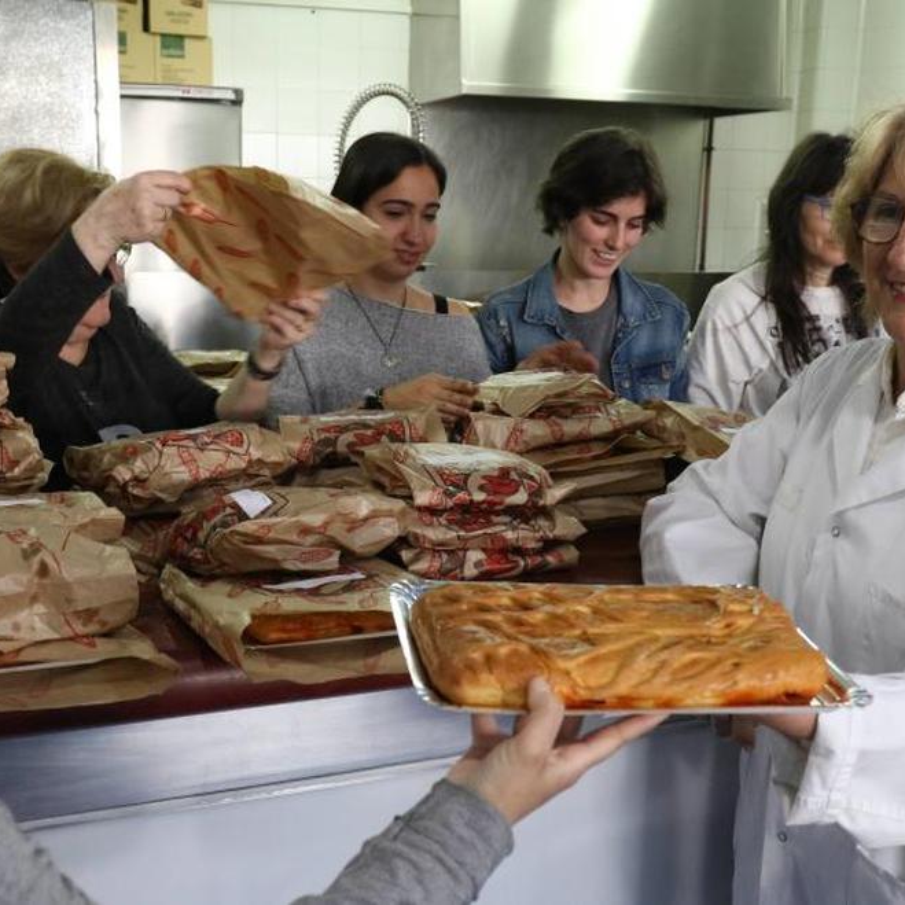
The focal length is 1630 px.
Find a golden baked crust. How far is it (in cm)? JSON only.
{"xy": [613, 647], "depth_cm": 130.9}
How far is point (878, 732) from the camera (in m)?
1.357
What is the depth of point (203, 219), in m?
1.800
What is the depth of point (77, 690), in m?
1.405
